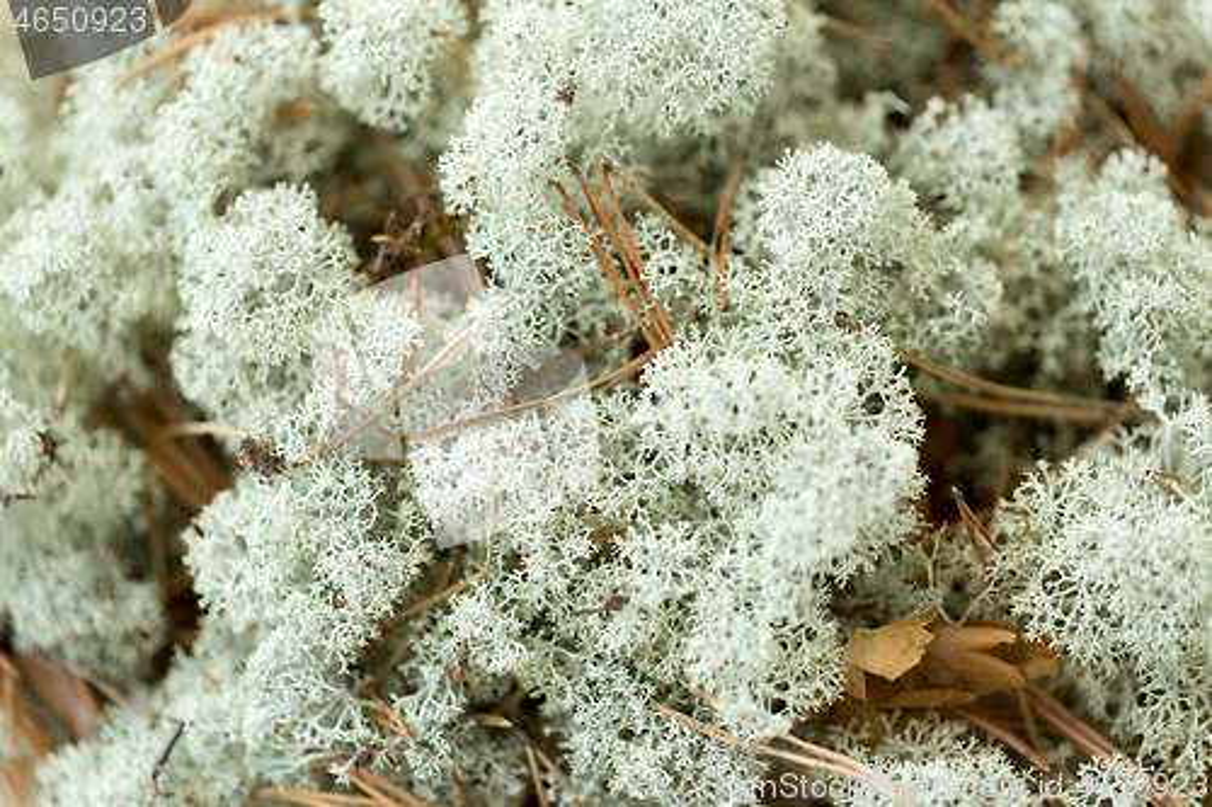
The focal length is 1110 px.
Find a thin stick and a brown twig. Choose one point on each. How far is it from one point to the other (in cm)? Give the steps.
Thin stick: at (767, 750), depth ≈ 19.5 cm
Brown twig: at (534, 403), depth ≈ 20.8 cm
Difference across the image ≈ 7.4 cm
Depth difference = 20.8 - 19.5 = 1.3 cm
Straight-line distance = √(difference across the image² + depth difference²) = √(7.4² + 1.3²) = 7.5 cm
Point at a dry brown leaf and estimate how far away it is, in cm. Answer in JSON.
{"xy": [941, 662], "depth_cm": 20.6}
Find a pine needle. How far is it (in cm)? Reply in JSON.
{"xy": [633, 248], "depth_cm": 21.3}
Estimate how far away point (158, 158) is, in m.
0.224
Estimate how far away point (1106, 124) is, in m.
0.268
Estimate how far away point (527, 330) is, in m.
0.206
